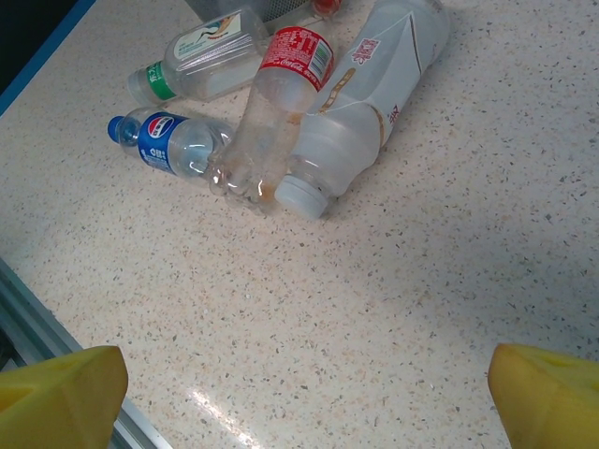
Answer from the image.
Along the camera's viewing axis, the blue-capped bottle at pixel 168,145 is 12.7 inches out.
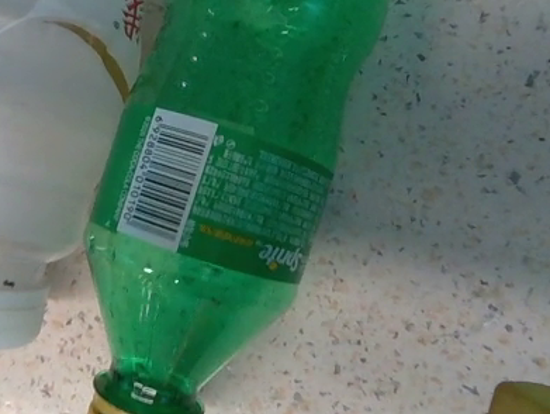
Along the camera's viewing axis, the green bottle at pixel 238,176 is 5.0 inches out.
